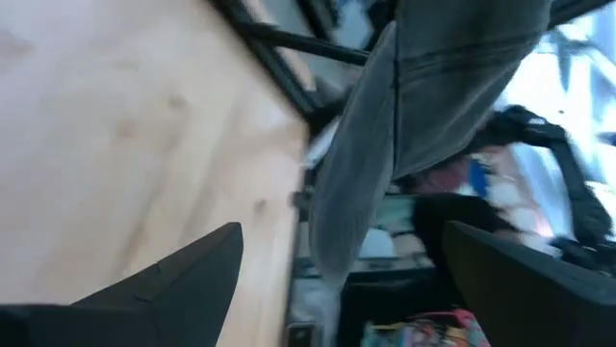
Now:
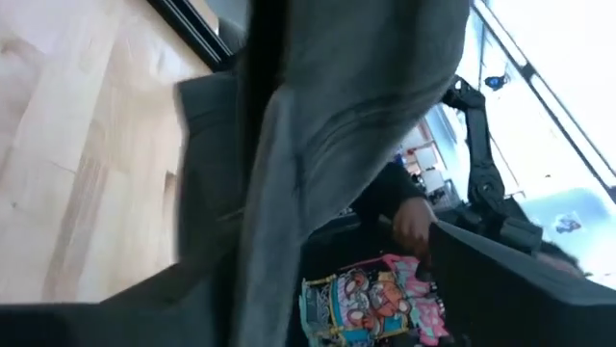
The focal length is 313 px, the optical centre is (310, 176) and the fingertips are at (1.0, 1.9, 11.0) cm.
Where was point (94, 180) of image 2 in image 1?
[206, 202]
